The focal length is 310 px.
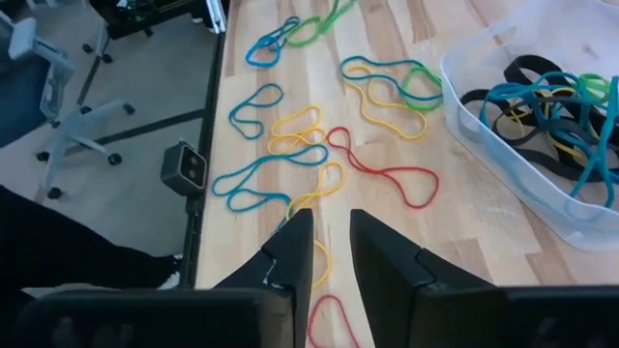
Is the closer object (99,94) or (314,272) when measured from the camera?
(314,272)

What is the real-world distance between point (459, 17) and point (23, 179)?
8.199 feet

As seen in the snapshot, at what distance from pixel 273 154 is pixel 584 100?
30.3 cm

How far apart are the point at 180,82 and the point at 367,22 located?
1.785 metres

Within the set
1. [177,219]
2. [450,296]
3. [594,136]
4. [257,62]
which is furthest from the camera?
[177,219]

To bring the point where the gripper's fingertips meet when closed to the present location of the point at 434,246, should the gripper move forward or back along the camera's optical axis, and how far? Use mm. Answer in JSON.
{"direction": "forward", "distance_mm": 167}

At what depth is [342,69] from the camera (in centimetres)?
42.1

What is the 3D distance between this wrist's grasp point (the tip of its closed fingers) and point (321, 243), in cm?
20.5

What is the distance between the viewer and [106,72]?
7.596 feet

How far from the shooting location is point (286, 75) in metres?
0.447

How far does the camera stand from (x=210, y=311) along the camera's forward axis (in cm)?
3.4

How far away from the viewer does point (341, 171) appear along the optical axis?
0.342 m

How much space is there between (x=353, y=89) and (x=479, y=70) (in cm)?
14.4

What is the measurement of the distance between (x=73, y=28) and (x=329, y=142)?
3676mm

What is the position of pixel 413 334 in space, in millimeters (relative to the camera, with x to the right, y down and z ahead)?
(21, 33, 63)

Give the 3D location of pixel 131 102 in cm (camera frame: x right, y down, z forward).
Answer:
(-113.7, -44.3, 201.6)

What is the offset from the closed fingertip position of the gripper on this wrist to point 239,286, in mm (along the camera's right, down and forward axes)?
(-23, 3, -50)

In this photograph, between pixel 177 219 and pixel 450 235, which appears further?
pixel 177 219

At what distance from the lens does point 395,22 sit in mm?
438

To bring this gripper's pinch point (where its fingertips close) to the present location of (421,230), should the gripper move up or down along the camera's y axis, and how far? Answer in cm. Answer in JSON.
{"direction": "down", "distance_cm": 3.5}

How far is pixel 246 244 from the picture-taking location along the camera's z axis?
33.0 cm

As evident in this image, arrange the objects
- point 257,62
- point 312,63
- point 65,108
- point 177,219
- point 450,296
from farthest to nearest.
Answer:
point 65,108
point 177,219
point 257,62
point 312,63
point 450,296

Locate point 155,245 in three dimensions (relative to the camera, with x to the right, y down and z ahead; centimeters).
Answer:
(-67.4, 32.4, 138.7)

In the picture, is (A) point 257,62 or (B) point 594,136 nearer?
(B) point 594,136

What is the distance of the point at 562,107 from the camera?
27.7cm

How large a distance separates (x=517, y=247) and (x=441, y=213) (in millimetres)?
64

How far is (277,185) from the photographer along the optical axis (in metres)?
0.358
